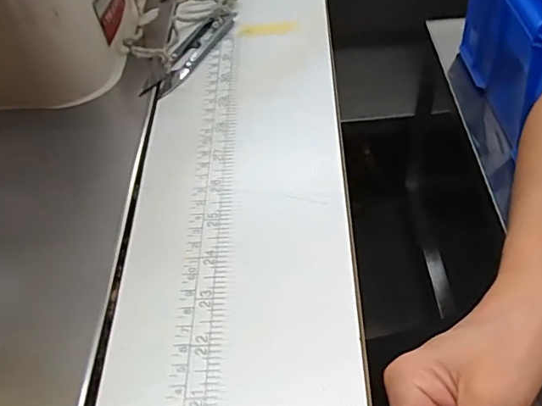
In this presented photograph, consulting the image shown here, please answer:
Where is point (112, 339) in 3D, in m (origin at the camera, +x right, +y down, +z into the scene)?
(-0.075, 0.066, 0.257)

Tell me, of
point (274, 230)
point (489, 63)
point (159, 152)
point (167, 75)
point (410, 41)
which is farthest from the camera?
point (410, 41)

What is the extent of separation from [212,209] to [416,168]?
867mm

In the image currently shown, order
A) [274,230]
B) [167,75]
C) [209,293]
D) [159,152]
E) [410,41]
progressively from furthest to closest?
[410,41]
[167,75]
[159,152]
[274,230]
[209,293]

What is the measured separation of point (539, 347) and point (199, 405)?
152mm

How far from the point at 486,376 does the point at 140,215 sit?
200mm

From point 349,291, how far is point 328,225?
4.5cm

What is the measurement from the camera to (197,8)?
0.440 m

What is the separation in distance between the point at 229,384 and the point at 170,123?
0.181 m

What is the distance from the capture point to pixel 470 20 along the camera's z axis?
0.791 m

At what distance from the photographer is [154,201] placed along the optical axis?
314 millimetres

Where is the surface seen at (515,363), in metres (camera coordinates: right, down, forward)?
(0.105, 0.069, 0.214)

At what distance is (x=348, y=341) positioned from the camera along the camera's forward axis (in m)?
0.246

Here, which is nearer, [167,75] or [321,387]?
[321,387]

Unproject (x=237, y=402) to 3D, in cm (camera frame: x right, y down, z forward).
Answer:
(-1.5, 8.9, 23.2)

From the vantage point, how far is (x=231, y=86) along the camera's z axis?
0.378 metres

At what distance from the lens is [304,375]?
0.782ft

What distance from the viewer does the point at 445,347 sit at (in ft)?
0.747

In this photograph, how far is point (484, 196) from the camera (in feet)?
3.613

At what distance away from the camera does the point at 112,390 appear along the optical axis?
0.240m

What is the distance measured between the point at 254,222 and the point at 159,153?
78 mm

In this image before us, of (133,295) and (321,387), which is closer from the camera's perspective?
(321,387)

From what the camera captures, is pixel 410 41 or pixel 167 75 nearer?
pixel 167 75
